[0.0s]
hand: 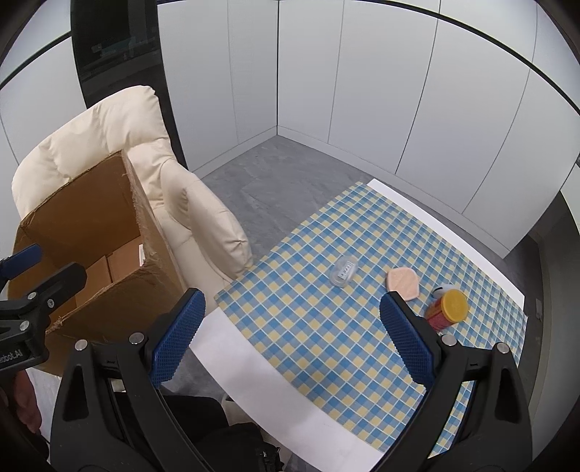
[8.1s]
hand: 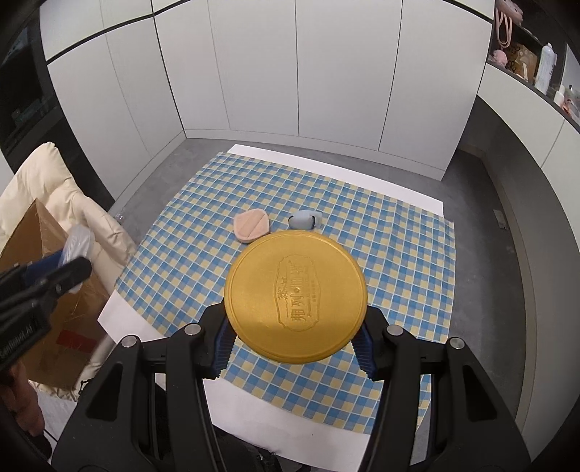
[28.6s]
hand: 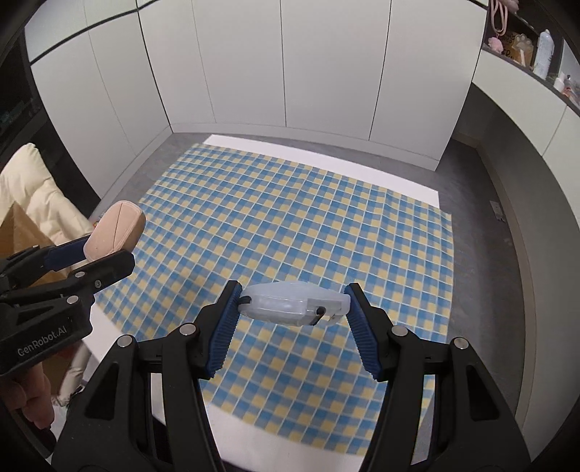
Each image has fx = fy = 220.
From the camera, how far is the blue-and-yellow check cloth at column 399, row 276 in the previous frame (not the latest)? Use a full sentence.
From where the picture was taken, the blue-and-yellow check cloth at column 399, row 276 in the previous frame (not the latest) is about 32.8 centimeters away.
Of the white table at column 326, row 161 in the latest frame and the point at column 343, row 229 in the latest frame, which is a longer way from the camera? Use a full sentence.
For the white table at column 326, row 161 in the latest frame versus the point at column 343, row 229 in the latest frame, the deeper object is the white table at column 326, row 161 in the latest frame.
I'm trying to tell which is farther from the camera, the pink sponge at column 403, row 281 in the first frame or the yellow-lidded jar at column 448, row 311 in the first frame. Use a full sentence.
Out of the pink sponge at column 403, row 281 in the first frame and the yellow-lidded jar at column 448, row 311 in the first frame, the one further from the camera is the pink sponge.
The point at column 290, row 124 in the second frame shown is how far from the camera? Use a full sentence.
The depth of the point at column 290, row 124 in the second frame shown is 119.5 centimeters.
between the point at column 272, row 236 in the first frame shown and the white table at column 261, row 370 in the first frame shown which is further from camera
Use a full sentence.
For the point at column 272, row 236 in the first frame shown versus the white table at column 261, row 370 in the first frame shown, the deeper object is the point at column 272, row 236 in the first frame shown.
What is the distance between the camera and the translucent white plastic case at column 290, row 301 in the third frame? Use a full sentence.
The depth of the translucent white plastic case at column 290, row 301 in the third frame is 9.7 centimeters.
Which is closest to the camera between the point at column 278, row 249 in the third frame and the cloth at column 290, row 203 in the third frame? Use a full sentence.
Comparing the point at column 278, row 249 in the third frame with the cloth at column 290, row 203 in the third frame, the nearer to the camera is the point at column 278, row 249 in the third frame.
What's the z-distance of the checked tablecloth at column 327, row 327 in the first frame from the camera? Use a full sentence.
The camera sees the checked tablecloth at column 327, row 327 in the first frame at a depth of 30.7 centimeters.
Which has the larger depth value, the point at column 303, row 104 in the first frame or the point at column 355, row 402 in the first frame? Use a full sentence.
Looking at the point at column 303, row 104 in the first frame and the point at column 355, row 402 in the first frame, the one further back is the point at column 303, row 104 in the first frame.
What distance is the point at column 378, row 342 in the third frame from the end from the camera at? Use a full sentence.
Along the camera's viewing axis, the point at column 378, row 342 in the third frame from the end is 28.9 centimeters out.
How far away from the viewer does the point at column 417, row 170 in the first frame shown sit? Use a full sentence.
From where the picture was taken, the point at column 417, row 170 in the first frame shown is about 106.3 centimeters away.
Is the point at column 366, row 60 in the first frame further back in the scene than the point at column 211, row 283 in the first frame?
yes
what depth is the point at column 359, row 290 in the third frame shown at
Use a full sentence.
The distance between the lens and the point at column 359, row 290 in the third frame shown is 10.8 centimeters.
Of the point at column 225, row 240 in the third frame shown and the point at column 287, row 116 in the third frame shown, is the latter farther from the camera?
yes
